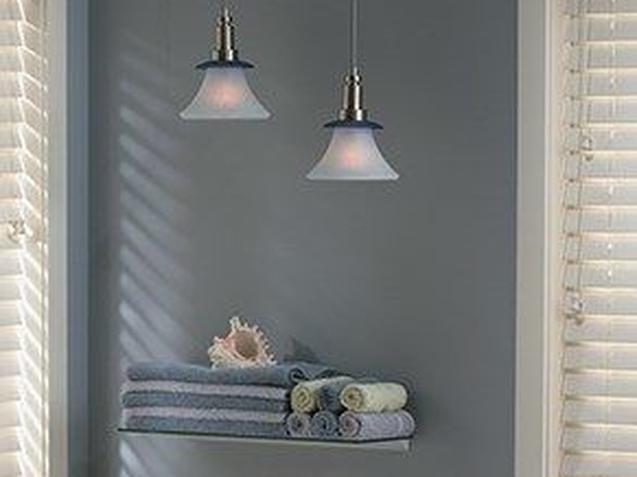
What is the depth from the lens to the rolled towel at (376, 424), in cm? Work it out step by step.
Edges: (337, 427), (415, 424)
True span parallel to the image plane: about 16.6 cm
Apparent span = sqrt((415 - 337)^2 + (427 - 424)^2) = 78 px
Focal length: about 2370 px
Depth = focal length * true span / apparent span = 2370 * 16.6 / 78 = 504.4 cm
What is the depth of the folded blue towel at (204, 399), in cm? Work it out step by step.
Edges: (122, 399), (288, 402)
True span parallel to the image plane: about 37.4 cm
Apparent span = sqrt((288 - 122)^2 + (402 - 399)^2) = 166 px
Depth = focal length * true span / apparent span = 2370 * 37.4 / 166 = 534.0 cm
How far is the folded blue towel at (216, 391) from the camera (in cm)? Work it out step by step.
Edges: (123, 385), (288, 393)
True span parallel to the image plane: about 37.0 cm
Apparent span = sqrt((288 - 123)^2 + (393 - 385)^2) = 165 px
Depth = focal length * true span / apparent span = 2370 * 37.0 / 165 = 531.5 cm
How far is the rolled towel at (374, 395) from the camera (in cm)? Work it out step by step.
Edges: (340, 397), (408, 397)
True span parallel to the image plane: about 14.5 cm
Apparent span = 408 - 340 = 68 px
Depth = focal length * true span / apparent span = 2370 * 14.5 / 68 = 505.4 cm
